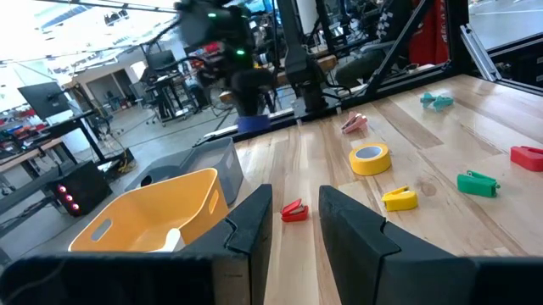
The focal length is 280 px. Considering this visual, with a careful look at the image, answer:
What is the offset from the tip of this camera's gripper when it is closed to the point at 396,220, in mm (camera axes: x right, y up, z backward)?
(136, -59, -215)

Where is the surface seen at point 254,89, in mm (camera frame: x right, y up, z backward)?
(-32, 110, -463)

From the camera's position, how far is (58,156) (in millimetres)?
3363

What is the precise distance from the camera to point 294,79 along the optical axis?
69.7cm

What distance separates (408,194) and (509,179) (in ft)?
0.38

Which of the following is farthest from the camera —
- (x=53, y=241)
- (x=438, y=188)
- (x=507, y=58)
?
(x=53, y=241)

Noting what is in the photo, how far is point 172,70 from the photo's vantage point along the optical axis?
16.025 feet

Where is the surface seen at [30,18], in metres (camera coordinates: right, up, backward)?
(-3.558, 2.002, -3.983)

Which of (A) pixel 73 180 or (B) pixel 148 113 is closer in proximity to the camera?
(A) pixel 73 180

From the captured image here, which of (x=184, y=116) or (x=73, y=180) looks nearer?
(x=73, y=180)

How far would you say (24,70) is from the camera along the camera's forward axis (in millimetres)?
3659

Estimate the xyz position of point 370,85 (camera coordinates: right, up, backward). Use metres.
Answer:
(0.251, 0.179, -0.709)

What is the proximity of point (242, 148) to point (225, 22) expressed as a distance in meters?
0.36

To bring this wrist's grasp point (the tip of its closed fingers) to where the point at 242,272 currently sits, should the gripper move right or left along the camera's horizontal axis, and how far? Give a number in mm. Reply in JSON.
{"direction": "left", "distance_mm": 16}

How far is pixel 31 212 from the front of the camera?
297.4cm

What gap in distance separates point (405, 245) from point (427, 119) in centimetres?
54.0

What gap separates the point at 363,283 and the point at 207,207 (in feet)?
1.03

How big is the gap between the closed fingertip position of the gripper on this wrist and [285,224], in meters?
0.29

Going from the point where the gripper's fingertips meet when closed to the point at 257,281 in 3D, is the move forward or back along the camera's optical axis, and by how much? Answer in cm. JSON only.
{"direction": "back", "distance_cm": 3.8}

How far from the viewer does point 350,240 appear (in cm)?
7.3

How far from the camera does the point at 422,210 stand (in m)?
0.33

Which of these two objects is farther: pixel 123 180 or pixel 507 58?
pixel 123 180

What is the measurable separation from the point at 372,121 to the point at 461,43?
305 mm

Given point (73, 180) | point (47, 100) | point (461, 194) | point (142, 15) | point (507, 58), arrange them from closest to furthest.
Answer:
point (461, 194) → point (507, 58) → point (73, 180) → point (47, 100) → point (142, 15)

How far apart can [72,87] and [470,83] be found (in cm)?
497.9

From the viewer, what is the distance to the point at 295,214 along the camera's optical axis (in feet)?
1.26

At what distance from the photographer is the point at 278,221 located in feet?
1.32
